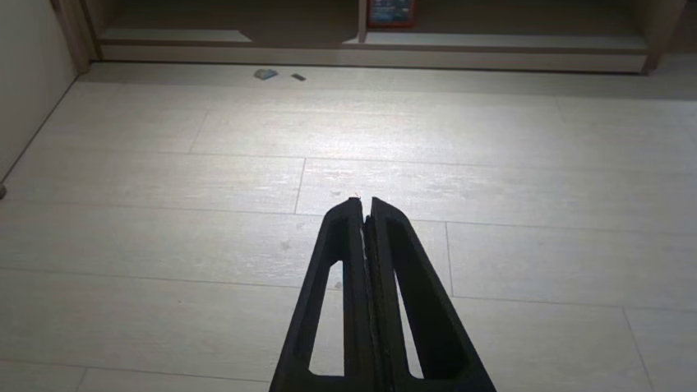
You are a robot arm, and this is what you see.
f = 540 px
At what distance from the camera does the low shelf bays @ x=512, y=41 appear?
155.8 cm
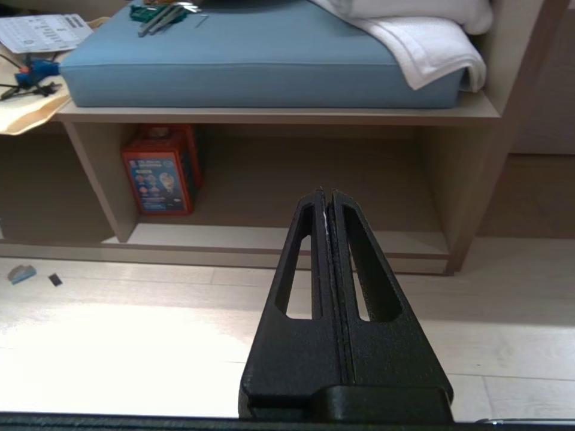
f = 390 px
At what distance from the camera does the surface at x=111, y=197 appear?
88.8 cm
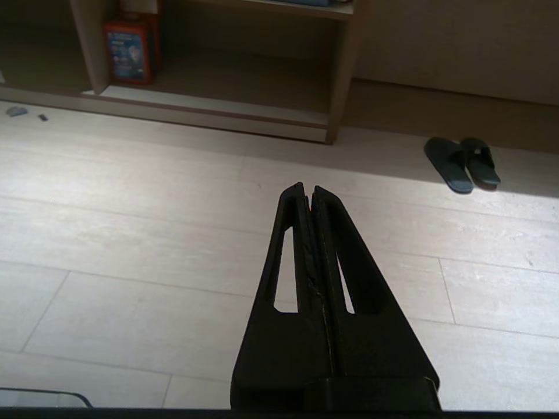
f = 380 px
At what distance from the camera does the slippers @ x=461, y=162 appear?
126.1 cm
